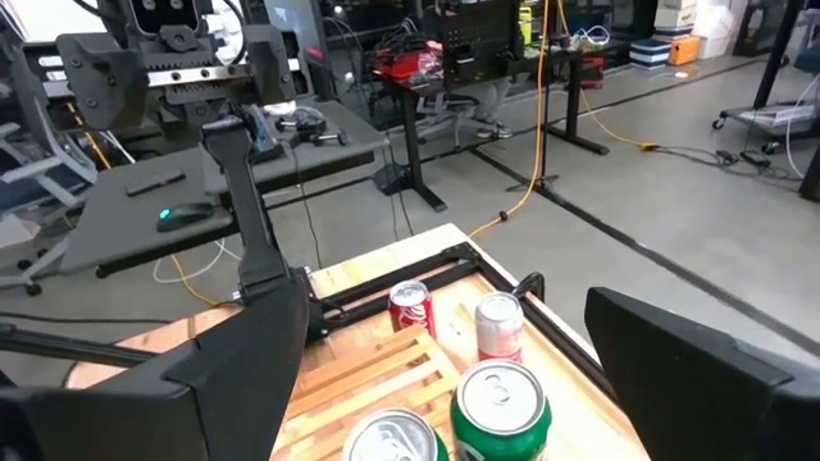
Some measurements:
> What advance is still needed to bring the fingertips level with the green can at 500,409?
10.2 centimetres along the approach axis.
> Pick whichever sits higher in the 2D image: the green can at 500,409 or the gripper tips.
The gripper tips are higher in the 2D image.
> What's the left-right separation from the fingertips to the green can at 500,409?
About 3.9 centimetres right, I think.
